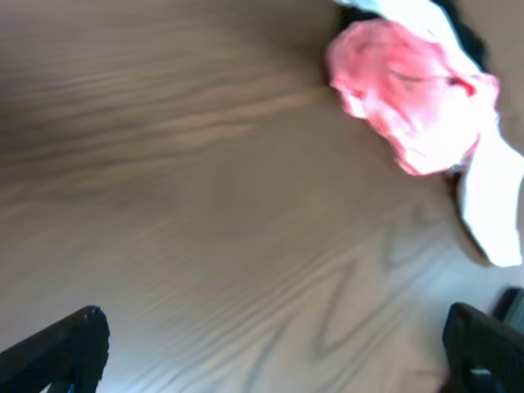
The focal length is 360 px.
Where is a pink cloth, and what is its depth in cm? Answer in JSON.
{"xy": [411, 87], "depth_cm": 43.3}
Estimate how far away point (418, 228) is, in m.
0.471
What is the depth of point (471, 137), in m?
0.483
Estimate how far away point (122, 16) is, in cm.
32.2
